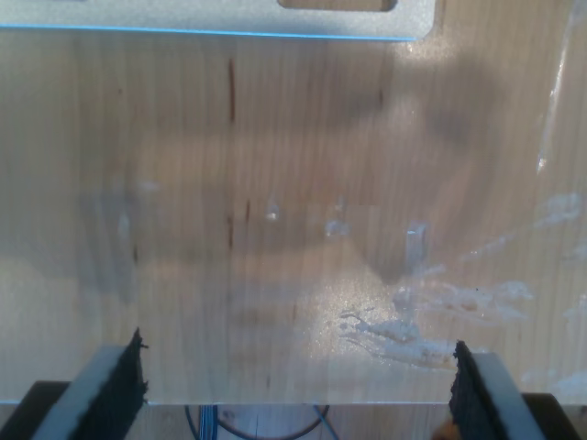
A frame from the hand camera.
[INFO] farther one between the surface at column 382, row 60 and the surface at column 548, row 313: surface at column 548, row 313
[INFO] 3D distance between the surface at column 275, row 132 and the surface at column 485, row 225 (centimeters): 7.0
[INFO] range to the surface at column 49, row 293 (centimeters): 16.4
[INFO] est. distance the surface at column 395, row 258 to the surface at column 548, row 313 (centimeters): 5.5
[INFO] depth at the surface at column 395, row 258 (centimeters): 17.0
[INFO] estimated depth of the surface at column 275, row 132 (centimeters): 15.6
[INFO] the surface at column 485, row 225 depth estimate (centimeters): 17.0
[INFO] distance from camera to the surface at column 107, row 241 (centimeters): 16.2
